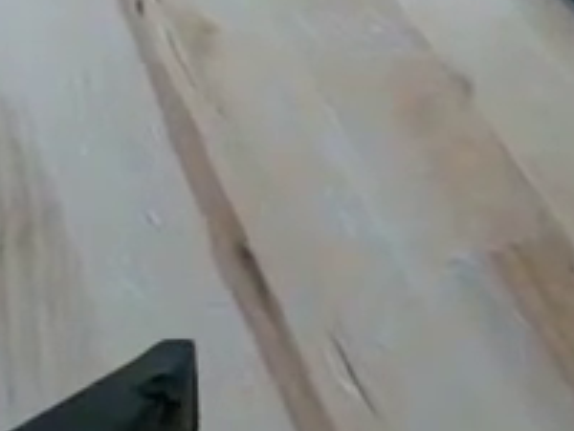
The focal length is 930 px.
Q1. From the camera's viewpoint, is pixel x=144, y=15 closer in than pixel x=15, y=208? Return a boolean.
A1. False

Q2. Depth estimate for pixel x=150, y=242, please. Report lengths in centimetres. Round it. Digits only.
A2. 25

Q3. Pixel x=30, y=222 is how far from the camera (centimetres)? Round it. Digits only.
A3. 25

